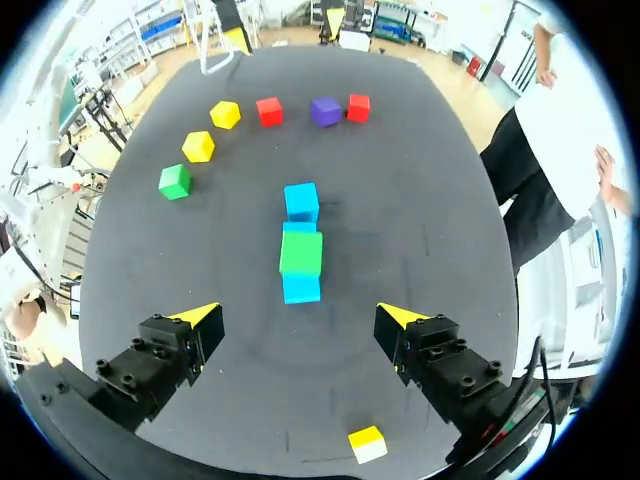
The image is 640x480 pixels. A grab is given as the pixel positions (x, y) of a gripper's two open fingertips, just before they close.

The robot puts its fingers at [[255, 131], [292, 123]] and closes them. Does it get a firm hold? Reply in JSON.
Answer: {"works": false, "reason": "misses"}

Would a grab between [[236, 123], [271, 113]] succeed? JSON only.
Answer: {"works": false, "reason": "finger_hits_object"}

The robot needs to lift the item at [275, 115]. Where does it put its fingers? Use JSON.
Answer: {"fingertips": [[252, 119], [287, 111]]}

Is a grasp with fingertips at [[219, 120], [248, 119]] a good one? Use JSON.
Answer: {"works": false, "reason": "finger_hits_object"}

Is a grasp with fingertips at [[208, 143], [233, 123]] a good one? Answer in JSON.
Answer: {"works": false, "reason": "finger_hits_object"}

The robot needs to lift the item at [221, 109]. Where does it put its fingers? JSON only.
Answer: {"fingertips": [[207, 117], [243, 125]]}

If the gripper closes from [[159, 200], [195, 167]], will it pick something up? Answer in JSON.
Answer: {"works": true}

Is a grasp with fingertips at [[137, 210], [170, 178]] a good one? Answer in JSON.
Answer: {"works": false, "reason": "finger_hits_object"}

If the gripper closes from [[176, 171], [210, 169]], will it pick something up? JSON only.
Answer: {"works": false, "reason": "misses"}

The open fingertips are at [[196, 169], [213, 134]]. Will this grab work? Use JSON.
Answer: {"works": true}

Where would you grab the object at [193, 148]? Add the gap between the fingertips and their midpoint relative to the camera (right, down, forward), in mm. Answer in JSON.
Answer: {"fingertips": [[178, 162], [221, 135]], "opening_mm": 72, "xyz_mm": [-149, -118, 249]}

